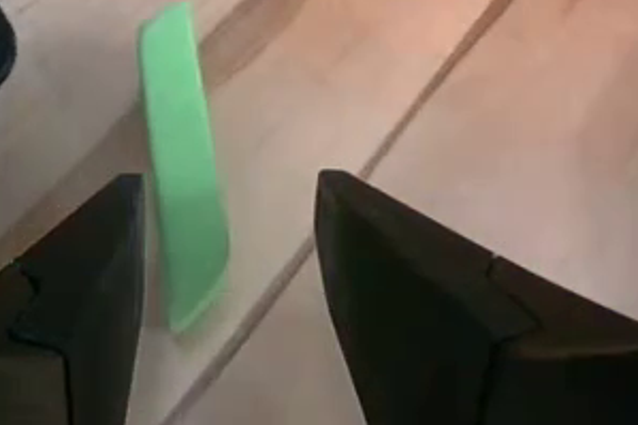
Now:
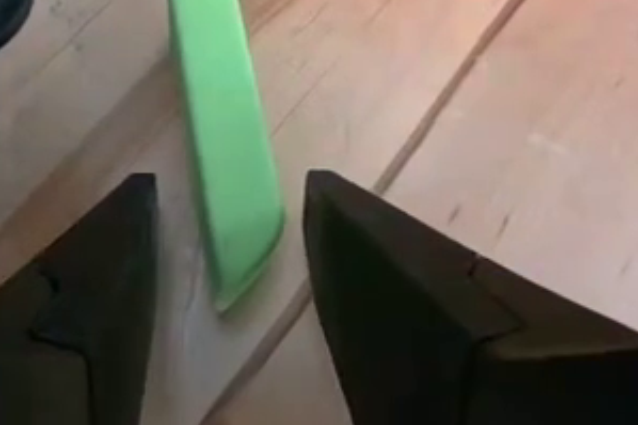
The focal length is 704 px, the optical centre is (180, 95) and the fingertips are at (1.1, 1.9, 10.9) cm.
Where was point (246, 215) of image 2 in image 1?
[200, 247]
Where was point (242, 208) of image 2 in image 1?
[196, 241]
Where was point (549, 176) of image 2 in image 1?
[476, 220]
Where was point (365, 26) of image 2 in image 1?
[315, 85]
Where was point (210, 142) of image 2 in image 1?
[169, 183]
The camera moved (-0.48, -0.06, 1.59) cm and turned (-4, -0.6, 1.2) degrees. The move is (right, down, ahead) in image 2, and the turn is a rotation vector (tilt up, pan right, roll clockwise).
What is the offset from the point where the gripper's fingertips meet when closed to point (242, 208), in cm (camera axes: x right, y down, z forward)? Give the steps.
Match in image 1: (196, 241)
Lens distortion: small
Corrected for the turn = (196, 241) rotated by (4, 0.6, -1.2) degrees = (206, 190)
Shift in x = 206 - 242 = -36 px
Pixels from centre = 206 - 180 = 26 px
Depth = (focal length * move right - pixels from centre * move ahead) / shift = (704 * (-0.48) - 26 * 1.59) / (-36) = (-337.92 - 41.34) / (-36) = -379.26 / (-36) = 10.5 cm
Right of the camera = (x - centre x) * depth / focal length = (242 - 180) * 10.5 / 704 = 0.9 cm
Down from the camera = (y - centre y) * depth / focal length = (208 - 95) * 10.5 / 704 = 1.7 cm
From the fingertips = (right, down, depth) - fingertips = (0.9, 1.7, 10.5) - (1.1, 1.9, 10.9) = (-0.2, -0.2, -0.4) cm
Would the fingertips close on that exact spot? yes
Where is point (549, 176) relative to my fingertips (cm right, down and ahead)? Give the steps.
Match in image 1: (476, 220)
Lens distortion: small
Corrected for the turn = (476, 220) rotated by (4, 0.6, -1.2) degrees = (484, 164)
Shift in x = 484 - 549 = -65 px
Pixels from centre = 484 - 180 = 304 px
Depth = (focal length * move right - pixels from centre * move ahead) / shift = (704 * (-0.48) - 304 * 1.59) / (-65) = (-337.92 - 483.36) / (-65) = -821.28 / (-65) = 12.6 cm
Right of the camera = (x - centre x) * depth / focal length = (549 - 180) * 12.6 / 704 = 6.6 cm
Down from the camera = (y - centre y) * depth / focal length = (176 - 95) * 12.6 / 704 = 1.4 cm
From the fingertips = (right, down, depth) - fingertips = (6.6, 1.4, 12.6) - (1.1, 1.9, 10.9) = (5.5, -0.5, 1.7) cm
Would the fingertips close on that exact spot? no
